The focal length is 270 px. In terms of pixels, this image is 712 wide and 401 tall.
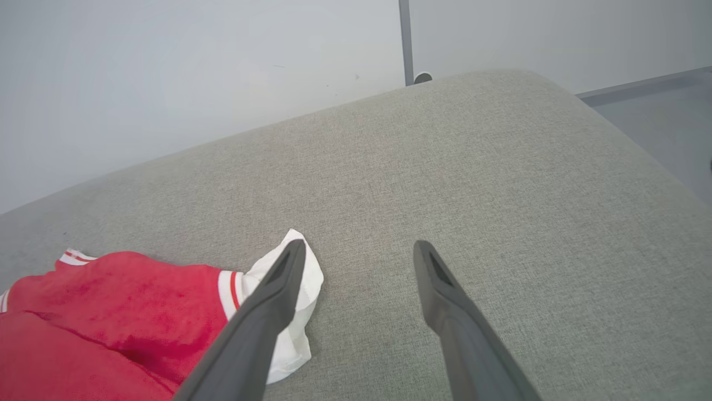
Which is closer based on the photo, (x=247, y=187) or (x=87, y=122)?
(x=247, y=187)

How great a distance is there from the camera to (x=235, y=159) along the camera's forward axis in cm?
37.2

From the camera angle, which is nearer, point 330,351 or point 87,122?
point 330,351

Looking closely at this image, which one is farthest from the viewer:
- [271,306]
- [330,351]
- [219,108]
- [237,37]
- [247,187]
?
[219,108]

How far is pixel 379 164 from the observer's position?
306 millimetres

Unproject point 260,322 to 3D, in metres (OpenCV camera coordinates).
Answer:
(-0.026, 0.033, 0.074)

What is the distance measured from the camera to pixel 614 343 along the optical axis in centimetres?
16.7

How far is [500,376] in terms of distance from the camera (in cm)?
6.2

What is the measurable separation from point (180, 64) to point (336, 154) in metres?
0.412

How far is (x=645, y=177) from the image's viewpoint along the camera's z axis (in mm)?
246

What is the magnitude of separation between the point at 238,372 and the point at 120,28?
641mm

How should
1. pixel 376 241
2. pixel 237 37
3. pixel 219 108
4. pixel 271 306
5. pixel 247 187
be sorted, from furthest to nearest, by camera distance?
1. pixel 219 108
2. pixel 237 37
3. pixel 247 187
4. pixel 376 241
5. pixel 271 306

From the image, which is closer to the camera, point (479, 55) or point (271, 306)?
point (271, 306)

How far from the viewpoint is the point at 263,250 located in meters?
0.259

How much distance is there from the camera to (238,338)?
68 millimetres

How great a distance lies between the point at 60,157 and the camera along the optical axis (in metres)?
0.593

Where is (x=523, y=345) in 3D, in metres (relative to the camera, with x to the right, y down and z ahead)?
(0.108, 0.094, 0.177)

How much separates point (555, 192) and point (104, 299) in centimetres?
41.8

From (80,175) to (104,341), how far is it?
64.4 centimetres

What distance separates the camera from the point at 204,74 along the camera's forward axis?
0.533 m

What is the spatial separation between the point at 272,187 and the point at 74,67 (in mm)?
511

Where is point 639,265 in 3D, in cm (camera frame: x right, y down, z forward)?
(20.6, 4.8, 19.4)

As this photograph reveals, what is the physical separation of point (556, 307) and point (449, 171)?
14.6cm
